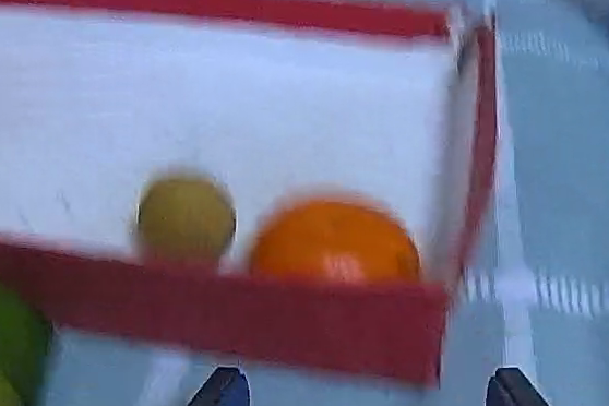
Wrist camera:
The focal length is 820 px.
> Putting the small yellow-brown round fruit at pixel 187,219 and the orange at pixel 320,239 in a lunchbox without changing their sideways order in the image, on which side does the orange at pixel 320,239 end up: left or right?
right
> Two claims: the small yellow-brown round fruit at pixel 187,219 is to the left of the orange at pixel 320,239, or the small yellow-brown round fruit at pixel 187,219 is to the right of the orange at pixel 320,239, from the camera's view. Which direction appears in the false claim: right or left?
right
